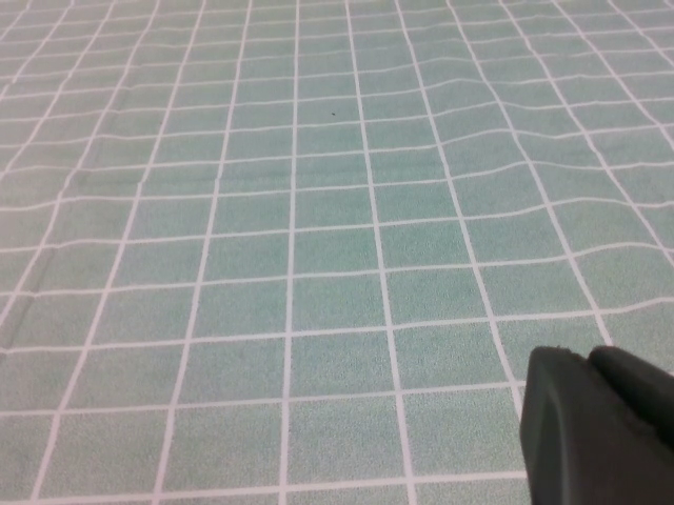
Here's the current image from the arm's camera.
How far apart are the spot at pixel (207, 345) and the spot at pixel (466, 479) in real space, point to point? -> 121 mm
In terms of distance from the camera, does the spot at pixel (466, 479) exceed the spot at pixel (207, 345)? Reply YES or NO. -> NO
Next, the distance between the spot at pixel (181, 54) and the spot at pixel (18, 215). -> 229 mm
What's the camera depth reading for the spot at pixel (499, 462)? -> 229 mm
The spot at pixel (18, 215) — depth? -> 366 mm
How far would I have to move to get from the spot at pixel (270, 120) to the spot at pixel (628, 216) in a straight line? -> 233 mm
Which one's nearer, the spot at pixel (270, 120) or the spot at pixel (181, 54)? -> the spot at pixel (270, 120)
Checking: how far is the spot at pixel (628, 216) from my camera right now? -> 329 mm
